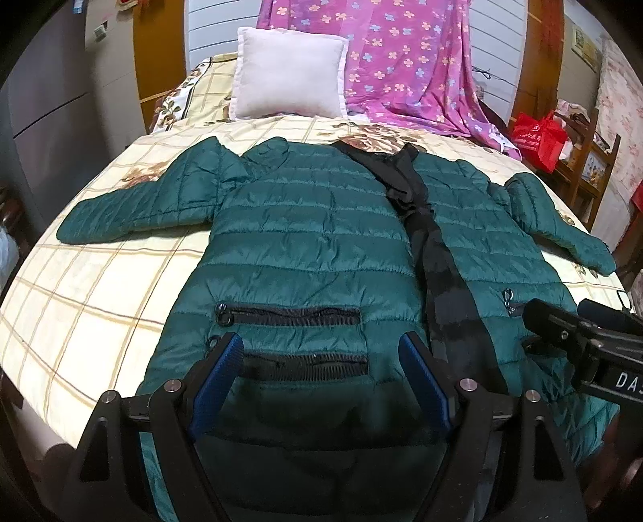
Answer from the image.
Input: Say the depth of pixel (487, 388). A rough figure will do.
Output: Pixel (487, 388) lies at roughly 14 centimeters from the camera.
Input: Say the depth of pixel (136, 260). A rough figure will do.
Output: Pixel (136, 260) lies at roughly 24 centimeters from the camera.
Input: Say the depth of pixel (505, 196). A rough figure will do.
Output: Pixel (505, 196) lies at roughly 31 centimeters from the camera.
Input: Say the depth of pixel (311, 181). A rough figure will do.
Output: Pixel (311, 181) lies at roughly 31 centimeters from the camera.
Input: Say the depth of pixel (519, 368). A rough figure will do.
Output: Pixel (519, 368) lies at roughly 14 centimeters from the camera.
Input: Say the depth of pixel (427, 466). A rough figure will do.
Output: Pixel (427, 466) lies at roughly 10 centimeters from the camera.
